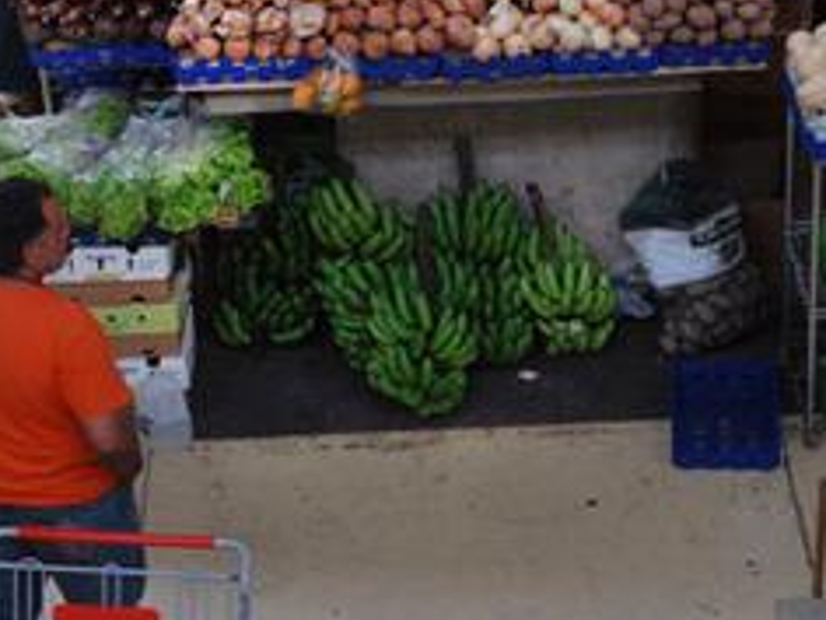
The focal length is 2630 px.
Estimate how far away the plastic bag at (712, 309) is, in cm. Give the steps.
Endpoints: (660, 335), (765, 293)
Real span ≈ 34.7 cm
Span in the image = sqrt((765 - 660)^2 + (335 - 293)^2) = 113 px
Depth = focal length * real span / span in the image = 2630 * 34.7 / 113 = 807.6 cm
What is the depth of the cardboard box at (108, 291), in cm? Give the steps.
Endpoints: (48, 285), (180, 281)
Real span ≈ 39.1 cm
Span in the image = sqrt((180 - 48)^2 + (285 - 281)^2) = 132 px
Depth = focal length * real span / span in the image = 2630 * 39.1 / 132 = 779.0 cm
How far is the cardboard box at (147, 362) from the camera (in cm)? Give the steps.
Endpoints: (188, 310), (188, 389)
Real span ≈ 23.6 cm
Span in the image = 389 - 310 = 79 px
Depth = focal length * real span / span in the image = 2630 * 23.6 / 79 = 785.7 cm
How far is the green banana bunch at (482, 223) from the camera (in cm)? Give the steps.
Endpoints: (421, 223), (531, 223)
Real span ≈ 34.6 cm
Span in the image = 531 - 421 = 110 px
Depth = focal length * real span / span in the image = 2630 * 34.6 / 110 = 827.3 cm
